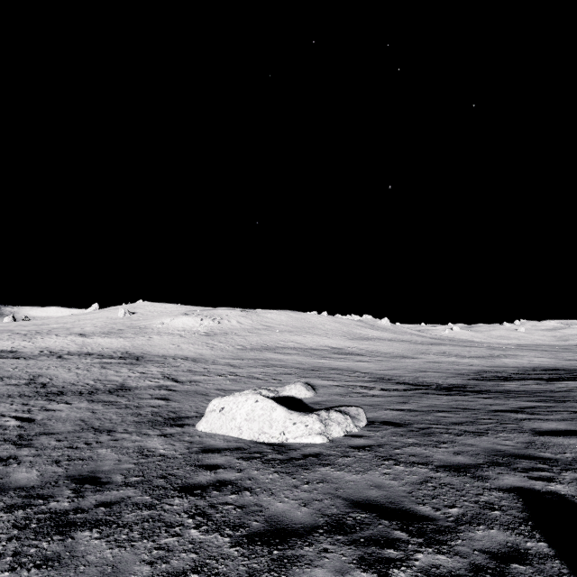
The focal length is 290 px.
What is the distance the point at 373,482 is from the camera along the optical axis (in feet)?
17.5

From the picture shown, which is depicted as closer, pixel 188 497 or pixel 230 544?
pixel 230 544

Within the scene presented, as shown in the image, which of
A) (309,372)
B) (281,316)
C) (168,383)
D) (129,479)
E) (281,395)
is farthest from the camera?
(281,316)

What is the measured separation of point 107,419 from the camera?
10.5 m

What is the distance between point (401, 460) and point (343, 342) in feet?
148

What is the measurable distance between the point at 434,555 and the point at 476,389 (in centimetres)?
1638

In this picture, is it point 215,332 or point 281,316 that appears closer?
point 215,332

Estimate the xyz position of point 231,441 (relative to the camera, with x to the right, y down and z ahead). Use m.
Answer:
(-1.63, 4.36, 8.23)

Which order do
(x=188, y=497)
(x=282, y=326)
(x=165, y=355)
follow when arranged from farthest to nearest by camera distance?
1. (x=282, y=326)
2. (x=165, y=355)
3. (x=188, y=497)

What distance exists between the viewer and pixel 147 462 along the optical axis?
6.82 metres

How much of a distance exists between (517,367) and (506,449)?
1233 inches

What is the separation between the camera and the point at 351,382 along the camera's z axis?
19375 mm

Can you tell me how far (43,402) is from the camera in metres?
12.6

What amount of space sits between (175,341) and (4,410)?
33.6m

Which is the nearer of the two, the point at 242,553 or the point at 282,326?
the point at 242,553

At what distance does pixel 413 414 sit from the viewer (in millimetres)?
10891

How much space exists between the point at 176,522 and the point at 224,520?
712 millimetres

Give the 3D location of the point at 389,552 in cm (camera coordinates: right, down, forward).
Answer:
(123, 320, 350)

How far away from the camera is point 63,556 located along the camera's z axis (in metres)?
3.62

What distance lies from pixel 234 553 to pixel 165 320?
61.5 metres

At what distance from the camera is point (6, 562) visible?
3.56 meters

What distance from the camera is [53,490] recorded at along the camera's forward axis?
5.46 meters

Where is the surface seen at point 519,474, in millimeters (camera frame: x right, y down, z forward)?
(4362, 3511, 5441)
